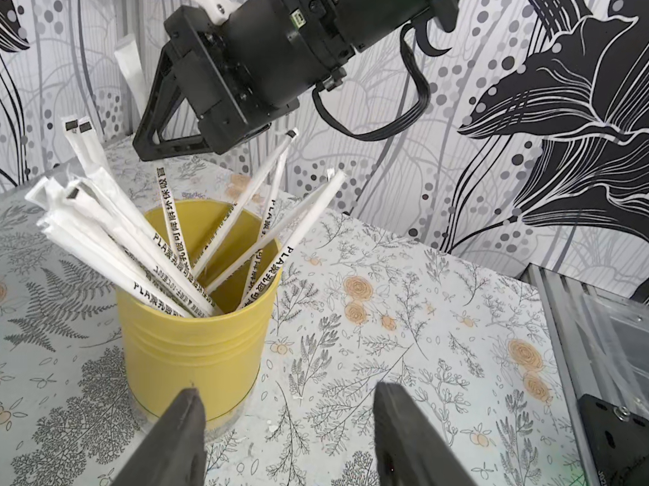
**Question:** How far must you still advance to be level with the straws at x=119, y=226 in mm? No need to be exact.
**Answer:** ~126 mm

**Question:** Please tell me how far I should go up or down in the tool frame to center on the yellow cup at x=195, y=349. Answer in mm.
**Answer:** Down by 99 mm

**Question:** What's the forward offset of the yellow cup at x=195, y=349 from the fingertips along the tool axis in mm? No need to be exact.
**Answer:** ~102 mm

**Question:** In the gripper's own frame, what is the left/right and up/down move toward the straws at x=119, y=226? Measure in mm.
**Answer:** Left by 97 mm, down by 32 mm

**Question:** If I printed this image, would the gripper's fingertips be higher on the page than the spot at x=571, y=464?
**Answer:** Yes

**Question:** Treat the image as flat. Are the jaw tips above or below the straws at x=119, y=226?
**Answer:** Below

